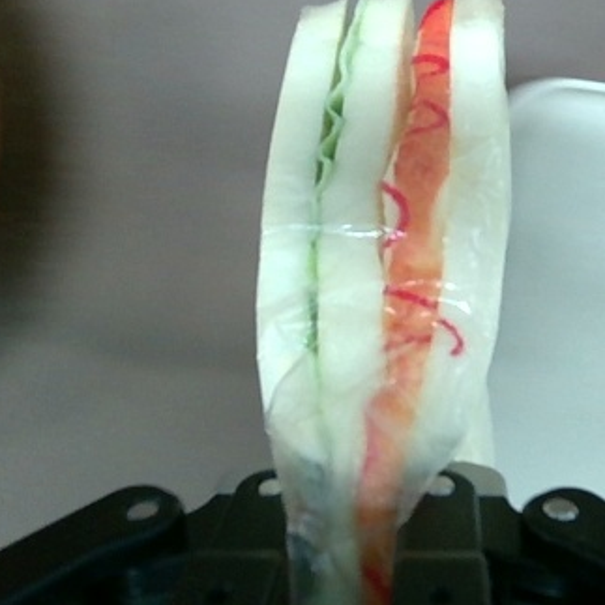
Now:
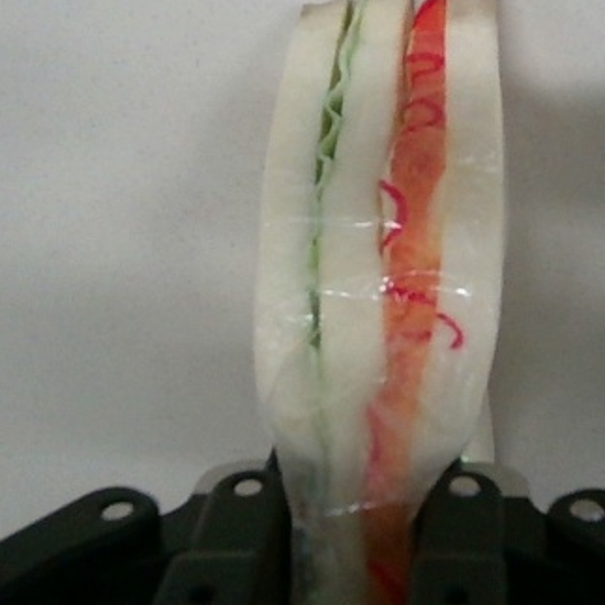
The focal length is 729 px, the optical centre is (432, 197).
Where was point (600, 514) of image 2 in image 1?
on the gripper
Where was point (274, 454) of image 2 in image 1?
on the gripper
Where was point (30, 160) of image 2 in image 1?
[593, 324]
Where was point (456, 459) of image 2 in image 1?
on the gripper
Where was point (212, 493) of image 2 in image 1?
on the gripper
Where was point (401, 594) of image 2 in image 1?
on the gripper
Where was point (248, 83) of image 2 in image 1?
out of view
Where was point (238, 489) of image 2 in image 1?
on the gripper
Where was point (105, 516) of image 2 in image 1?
on the gripper
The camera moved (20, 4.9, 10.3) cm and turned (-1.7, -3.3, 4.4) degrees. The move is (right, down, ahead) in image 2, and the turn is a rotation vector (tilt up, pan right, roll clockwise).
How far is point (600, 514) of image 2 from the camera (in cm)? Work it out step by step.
Match in image 1: it moves with the camera, so can't triangulate
Depth ≈ 10.7 cm
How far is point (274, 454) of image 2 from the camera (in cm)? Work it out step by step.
Match in image 1: it moves with the camera, so can't triangulate
Depth ≈ 12.6 cm
